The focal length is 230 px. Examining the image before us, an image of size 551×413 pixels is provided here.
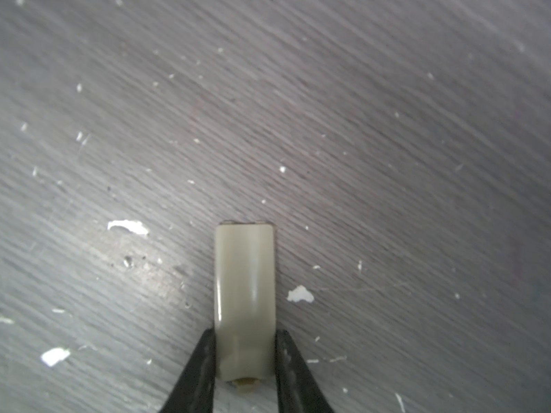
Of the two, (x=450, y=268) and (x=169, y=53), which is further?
(x=450, y=268)

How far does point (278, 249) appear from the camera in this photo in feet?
0.32

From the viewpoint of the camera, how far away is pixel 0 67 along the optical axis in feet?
0.25

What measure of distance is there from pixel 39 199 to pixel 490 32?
18.9 cm

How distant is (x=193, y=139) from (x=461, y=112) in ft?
0.36

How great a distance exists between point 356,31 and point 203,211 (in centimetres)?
9.0

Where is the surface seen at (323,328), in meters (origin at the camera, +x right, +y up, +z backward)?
(0.020, -0.049, -0.101)

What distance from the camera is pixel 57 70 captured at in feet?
0.26

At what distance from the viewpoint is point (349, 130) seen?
3.86 inches

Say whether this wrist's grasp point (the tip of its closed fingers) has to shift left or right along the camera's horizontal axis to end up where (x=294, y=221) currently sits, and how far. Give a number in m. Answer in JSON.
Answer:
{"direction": "right", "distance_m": 0.020}

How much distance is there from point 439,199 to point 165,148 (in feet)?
0.37

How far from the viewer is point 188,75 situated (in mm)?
87

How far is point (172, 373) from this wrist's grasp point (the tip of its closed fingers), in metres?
0.03

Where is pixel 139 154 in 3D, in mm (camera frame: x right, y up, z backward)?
(-54, 19, -86)

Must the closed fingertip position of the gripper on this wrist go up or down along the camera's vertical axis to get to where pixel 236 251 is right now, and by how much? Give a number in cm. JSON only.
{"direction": "up", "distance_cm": 3.6}

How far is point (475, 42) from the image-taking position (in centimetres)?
10.4

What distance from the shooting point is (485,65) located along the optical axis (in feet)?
0.34

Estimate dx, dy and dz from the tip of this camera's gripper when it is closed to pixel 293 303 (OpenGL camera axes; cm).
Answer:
(2.0, 1.3, -0.6)

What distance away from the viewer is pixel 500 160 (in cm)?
10.8

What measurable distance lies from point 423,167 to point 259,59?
7.8 centimetres

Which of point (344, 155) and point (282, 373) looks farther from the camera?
point (344, 155)

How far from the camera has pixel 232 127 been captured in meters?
0.09

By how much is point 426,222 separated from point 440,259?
16 mm

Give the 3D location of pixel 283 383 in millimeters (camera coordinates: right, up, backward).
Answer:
(2, -53, -75)
